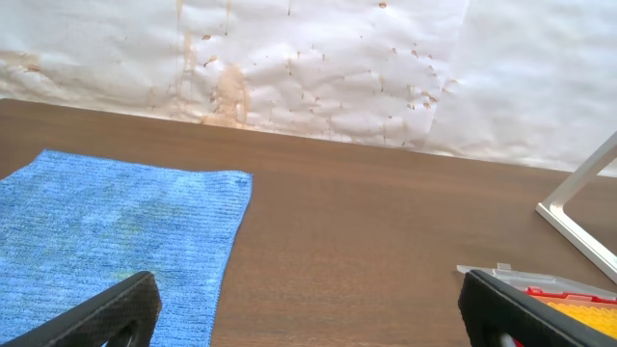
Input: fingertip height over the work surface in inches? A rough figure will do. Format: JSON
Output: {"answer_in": 7}
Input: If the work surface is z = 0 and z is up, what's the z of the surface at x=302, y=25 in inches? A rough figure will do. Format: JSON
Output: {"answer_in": 8}
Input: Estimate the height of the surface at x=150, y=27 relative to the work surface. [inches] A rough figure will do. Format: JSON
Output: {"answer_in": 6}
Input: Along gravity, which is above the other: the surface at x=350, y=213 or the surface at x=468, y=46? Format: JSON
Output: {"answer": "surface at x=468, y=46"}
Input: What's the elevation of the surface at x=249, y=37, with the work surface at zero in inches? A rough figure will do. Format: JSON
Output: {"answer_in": 7}
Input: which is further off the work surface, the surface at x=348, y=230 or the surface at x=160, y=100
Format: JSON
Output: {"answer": "surface at x=160, y=100"}
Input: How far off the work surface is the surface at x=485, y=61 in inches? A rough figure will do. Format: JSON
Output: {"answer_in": 7}
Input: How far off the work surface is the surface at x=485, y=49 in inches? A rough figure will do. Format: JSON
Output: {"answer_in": 8}
